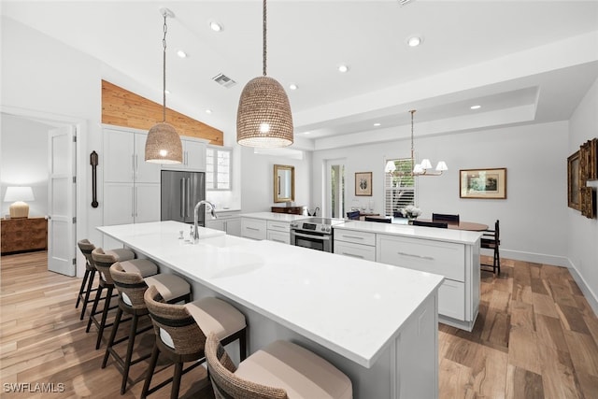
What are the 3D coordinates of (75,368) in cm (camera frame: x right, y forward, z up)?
(-171, 199, -129)

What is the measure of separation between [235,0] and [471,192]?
5294mm

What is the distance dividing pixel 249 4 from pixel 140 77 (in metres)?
2.93

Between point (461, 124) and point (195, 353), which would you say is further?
point (461, 124)

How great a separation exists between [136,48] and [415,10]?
346 cm

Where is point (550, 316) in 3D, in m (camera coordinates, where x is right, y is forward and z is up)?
(2.67, 2.77, -1.24)

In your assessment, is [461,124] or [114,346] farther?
[461,124]

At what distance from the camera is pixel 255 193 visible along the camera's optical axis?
6.33m

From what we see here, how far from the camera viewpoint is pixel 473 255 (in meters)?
2.35

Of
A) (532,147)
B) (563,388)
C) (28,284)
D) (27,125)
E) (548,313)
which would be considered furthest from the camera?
(27,125)

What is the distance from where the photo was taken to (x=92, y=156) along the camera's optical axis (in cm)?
397

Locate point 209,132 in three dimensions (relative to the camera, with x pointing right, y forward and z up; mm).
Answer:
(-2029, 5938, 1530)

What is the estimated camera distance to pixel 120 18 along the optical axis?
2.99 metres

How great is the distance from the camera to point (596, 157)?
2.76m

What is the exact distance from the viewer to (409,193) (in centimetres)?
618

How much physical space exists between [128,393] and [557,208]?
642 centimetres

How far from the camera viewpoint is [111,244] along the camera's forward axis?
420cm

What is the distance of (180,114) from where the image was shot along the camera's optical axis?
5.45 m

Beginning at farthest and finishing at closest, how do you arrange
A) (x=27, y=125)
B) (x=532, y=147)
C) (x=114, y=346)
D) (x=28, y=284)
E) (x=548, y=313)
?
(x=27, y=125) > (x=532, y=147) > (x=28, y=284) > (x=548, y=313) > (x=114, y=346)

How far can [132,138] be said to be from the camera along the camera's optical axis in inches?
171

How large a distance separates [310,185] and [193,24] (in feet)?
18.3

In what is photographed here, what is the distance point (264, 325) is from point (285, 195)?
5840mm

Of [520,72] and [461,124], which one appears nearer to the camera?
[520,72]
